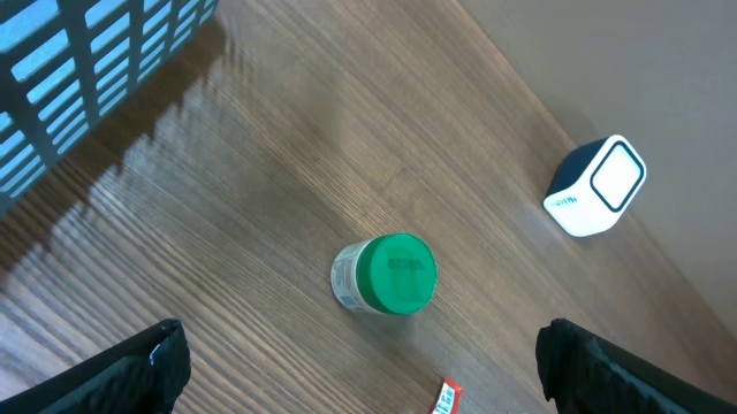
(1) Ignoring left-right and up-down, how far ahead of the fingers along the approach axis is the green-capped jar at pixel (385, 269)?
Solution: I'd say 17.4 centimetres.
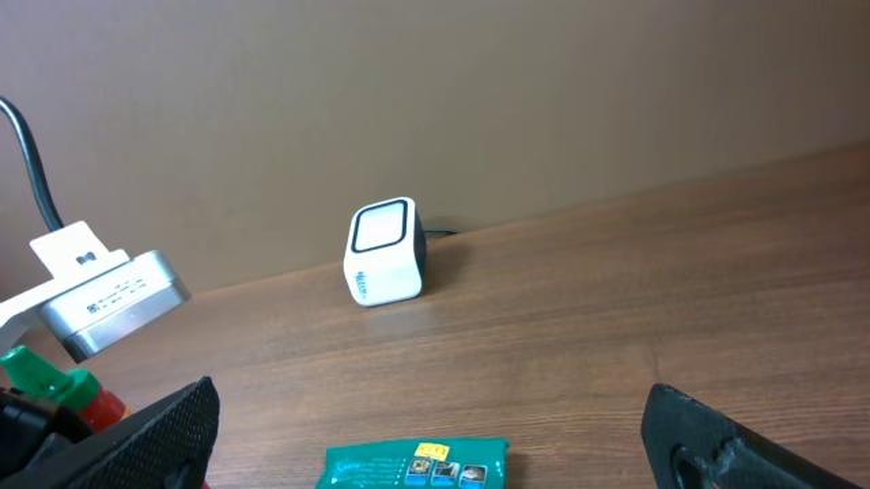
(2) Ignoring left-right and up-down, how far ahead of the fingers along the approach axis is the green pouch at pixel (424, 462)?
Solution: I'd say 12.5 centimetres.
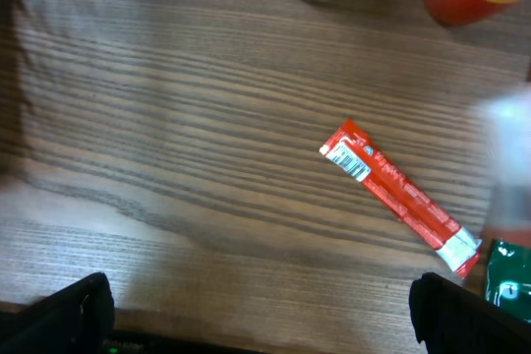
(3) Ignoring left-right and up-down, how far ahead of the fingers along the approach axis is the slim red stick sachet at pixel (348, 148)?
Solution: I'd say 15.9 centimetres.
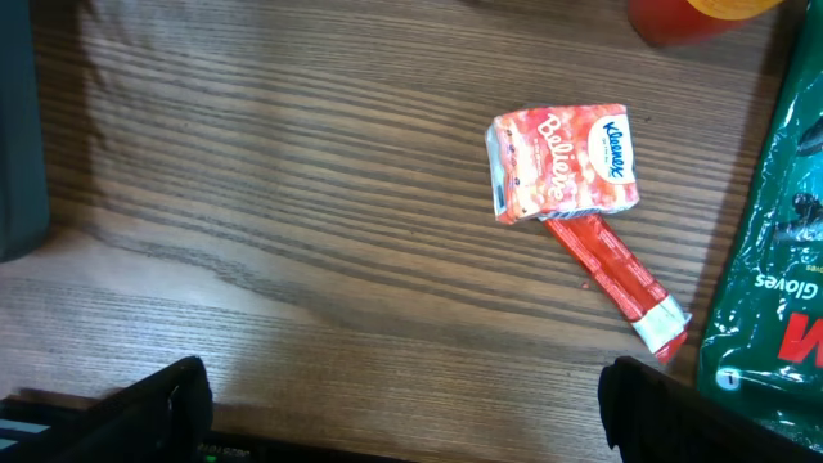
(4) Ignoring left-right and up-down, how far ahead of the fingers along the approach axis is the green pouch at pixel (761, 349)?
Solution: I'd say 12.0 centimetres.
